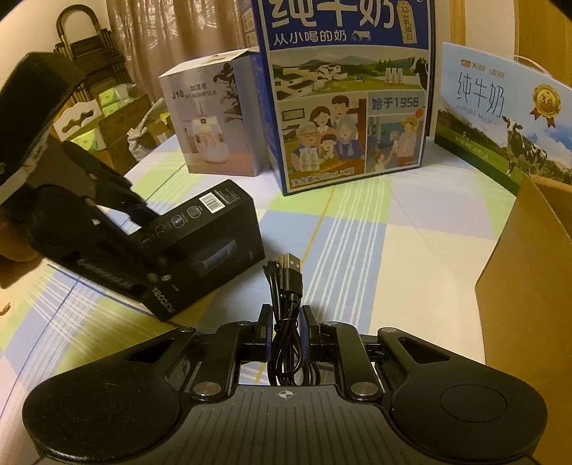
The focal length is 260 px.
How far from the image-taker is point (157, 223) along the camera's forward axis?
0.21 meters

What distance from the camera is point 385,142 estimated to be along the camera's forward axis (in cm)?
32.0

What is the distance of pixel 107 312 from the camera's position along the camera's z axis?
0.25m

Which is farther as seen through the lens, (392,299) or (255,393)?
(392,299)

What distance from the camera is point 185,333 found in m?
0.09

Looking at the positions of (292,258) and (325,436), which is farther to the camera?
(292,258)

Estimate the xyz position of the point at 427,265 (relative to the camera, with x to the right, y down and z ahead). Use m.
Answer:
(0.142, 0.018, 0.240)

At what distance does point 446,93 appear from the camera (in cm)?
33.9

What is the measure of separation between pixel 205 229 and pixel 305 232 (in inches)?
4.86

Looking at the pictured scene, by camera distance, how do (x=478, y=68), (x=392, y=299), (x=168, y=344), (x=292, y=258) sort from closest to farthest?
(x=168, y=344) < (x=292, y=258) < (x=392, y=299) < (x=478, y=68)

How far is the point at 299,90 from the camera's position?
0.25m

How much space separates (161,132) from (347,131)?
0.88m

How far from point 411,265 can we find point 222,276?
184 mm

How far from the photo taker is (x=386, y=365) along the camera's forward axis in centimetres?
7.6

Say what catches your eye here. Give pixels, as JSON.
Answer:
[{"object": "black USB cable", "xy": [286, 286]}]

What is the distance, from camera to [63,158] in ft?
0.45

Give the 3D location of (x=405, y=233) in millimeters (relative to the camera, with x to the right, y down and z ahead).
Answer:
(133, -16, 273)

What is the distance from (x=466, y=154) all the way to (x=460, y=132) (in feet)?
0.13
